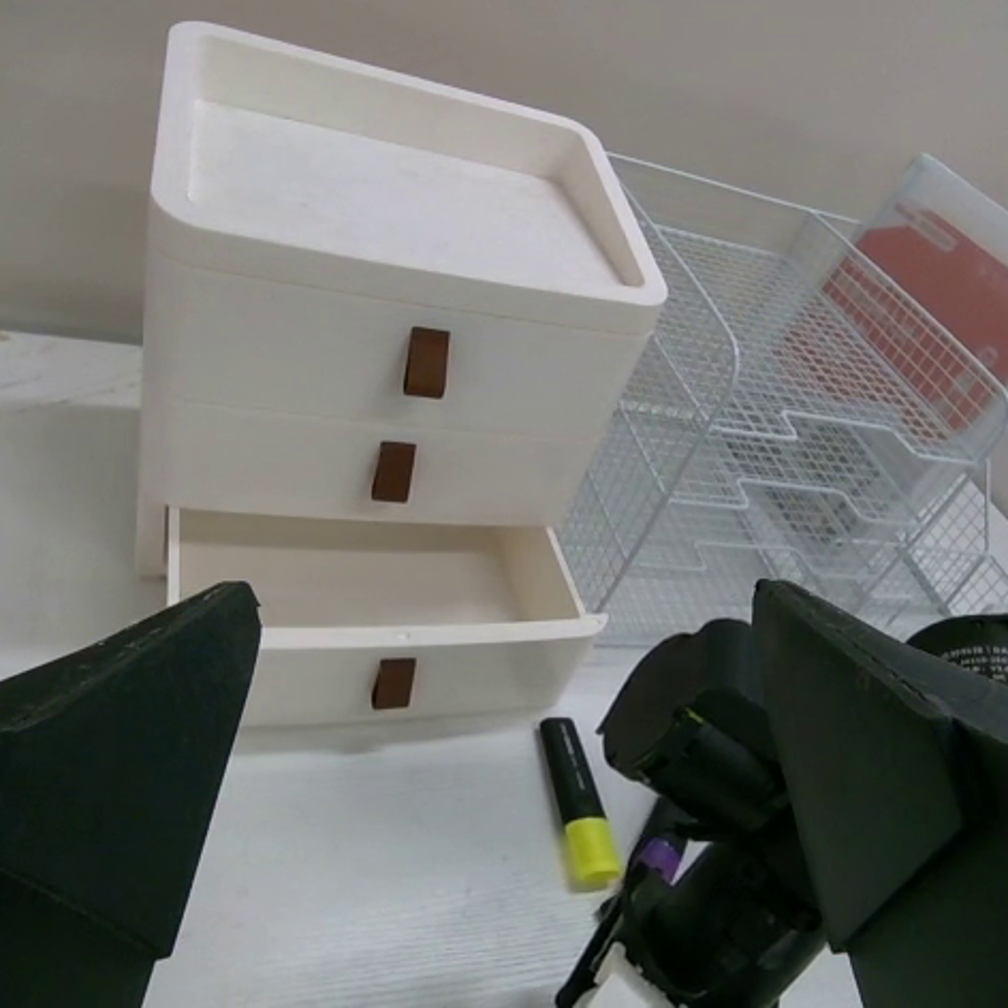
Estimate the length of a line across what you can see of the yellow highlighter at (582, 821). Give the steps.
True size ≈ 10.6 cm
Opposite edges: (553, 717), (601, 888)
Apparent size = sqrt((601 - 553)^2 + (888 - 717)^2) = 178 px
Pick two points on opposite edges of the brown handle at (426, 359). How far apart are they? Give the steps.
True size ≈ 3.3 cm
Opposite edges: (423, 395), (430, 329)
Apparent size = sqrt((430 - 423)^2 + (395 - 329)^2) = 66 px
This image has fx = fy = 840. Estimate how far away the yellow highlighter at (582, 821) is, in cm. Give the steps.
Depth = focal length * true size / apparent size = 840 * 10.6 / 178 = 50.0 cm
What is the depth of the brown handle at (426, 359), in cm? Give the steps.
Depth = focal length * true size / apparent size = 840 * 3.3 / 66 = 42.0 cm
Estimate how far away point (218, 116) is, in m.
0.475
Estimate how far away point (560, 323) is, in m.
0.445
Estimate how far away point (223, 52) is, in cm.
47.2
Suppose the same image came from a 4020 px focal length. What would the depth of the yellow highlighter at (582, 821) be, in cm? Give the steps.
Depth = focal length * true size / apparent size = 4020 * 10.6 / 178 = 239.4 cm
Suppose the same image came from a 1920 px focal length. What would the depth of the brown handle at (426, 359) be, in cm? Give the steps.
Depth = focal length * true size / apparent size = 1920 * 3.3 / 66 = 96.0 cm
